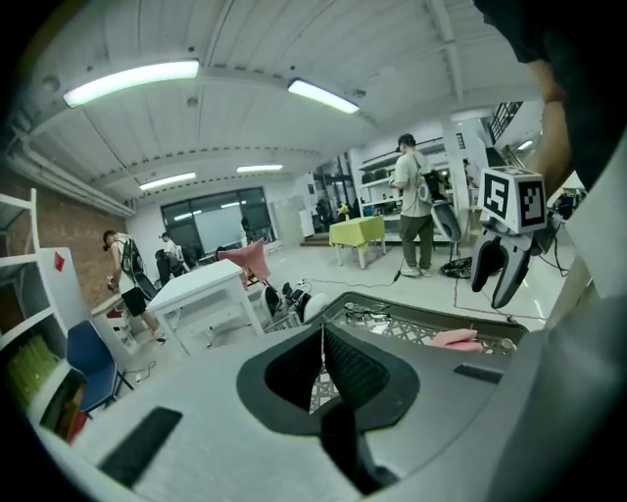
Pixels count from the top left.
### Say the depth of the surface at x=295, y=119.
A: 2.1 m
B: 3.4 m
A: 2.1 m

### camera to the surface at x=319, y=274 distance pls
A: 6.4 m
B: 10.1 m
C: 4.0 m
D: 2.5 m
D: 2.5 m

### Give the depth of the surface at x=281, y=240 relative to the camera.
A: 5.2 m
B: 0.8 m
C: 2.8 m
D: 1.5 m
A: 5.2 m

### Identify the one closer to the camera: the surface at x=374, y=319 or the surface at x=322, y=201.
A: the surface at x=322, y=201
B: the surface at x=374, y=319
B: the surface at x=374, y=319

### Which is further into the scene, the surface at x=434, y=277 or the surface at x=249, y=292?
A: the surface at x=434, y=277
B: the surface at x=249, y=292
B: the surface at x=249, y=292

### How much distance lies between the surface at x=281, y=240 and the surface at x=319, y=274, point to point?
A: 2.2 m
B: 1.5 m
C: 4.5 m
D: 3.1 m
D: 3.1 m

